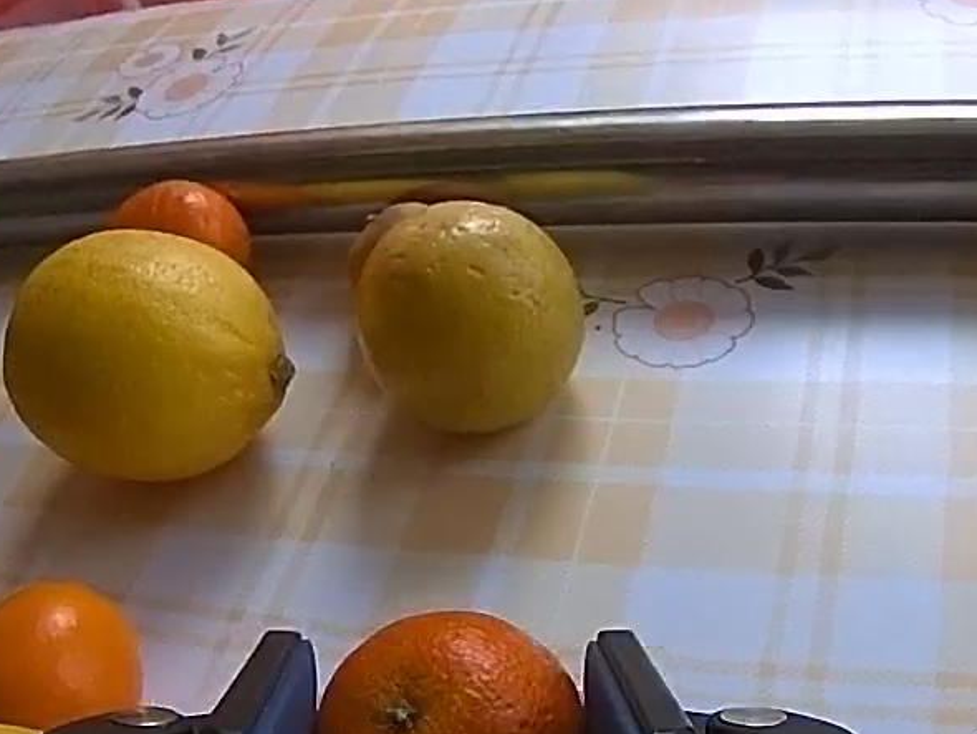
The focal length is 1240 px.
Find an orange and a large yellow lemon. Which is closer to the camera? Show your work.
Orange: at (446, 729), depth ~ 12.3 cm
Large yellow lemon: at (143, 355), depth ~ 24.4 cm
Depths: 12.3 < 24.4
Answer: orange
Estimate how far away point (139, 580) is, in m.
0.26
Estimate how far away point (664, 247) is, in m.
0.29
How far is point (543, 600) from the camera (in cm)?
22.5
